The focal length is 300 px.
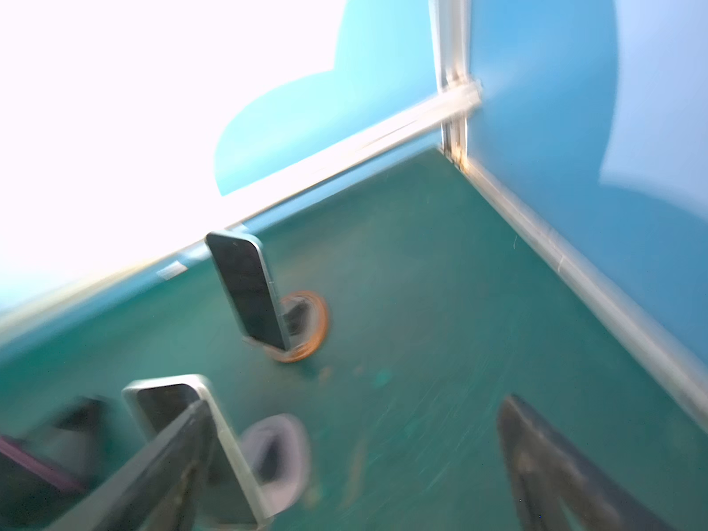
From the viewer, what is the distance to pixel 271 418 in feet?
1.164

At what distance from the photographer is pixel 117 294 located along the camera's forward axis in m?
0.567

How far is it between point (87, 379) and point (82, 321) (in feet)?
0.462

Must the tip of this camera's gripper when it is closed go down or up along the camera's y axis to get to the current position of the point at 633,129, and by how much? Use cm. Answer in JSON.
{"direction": "up", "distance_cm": 14.7}

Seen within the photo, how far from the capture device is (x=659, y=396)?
0.269m

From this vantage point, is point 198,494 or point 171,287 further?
point 171,287

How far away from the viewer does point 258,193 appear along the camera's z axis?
0.457m

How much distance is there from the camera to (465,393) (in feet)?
1.019

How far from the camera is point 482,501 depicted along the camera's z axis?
0.266 m

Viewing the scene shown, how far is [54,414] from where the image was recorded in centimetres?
45.3

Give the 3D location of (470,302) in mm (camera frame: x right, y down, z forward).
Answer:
(138, 39, 358)

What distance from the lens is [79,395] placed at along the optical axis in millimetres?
459

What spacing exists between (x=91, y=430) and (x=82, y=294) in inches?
8.08

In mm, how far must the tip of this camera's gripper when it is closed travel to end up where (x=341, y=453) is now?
256

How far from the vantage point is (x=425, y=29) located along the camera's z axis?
0.392 metres

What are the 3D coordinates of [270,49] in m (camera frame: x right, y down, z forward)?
(-0.108, -0.260, 0.364)

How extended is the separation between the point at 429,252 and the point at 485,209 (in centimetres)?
10.1

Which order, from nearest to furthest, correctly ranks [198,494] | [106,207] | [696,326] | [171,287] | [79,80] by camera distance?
[198,494] < [696,326] < [79,80] < [106,207] < [171,287]

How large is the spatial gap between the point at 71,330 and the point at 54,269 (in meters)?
0.119

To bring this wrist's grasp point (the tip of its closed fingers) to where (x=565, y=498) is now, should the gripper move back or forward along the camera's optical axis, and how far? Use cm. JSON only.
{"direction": "back", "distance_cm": 2.6}

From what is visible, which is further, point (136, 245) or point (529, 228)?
point (136, 245)

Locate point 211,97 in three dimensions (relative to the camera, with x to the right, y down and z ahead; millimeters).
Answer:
(-191, -212, 383)

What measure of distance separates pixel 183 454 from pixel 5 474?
17.34 inches

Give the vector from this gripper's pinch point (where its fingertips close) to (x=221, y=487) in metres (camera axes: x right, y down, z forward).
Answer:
(-0.109, 0.129, 0.162)

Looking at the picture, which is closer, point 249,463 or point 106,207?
point 249,463

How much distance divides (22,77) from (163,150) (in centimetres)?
14.7

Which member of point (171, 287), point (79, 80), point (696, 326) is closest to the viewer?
point (696, 326)
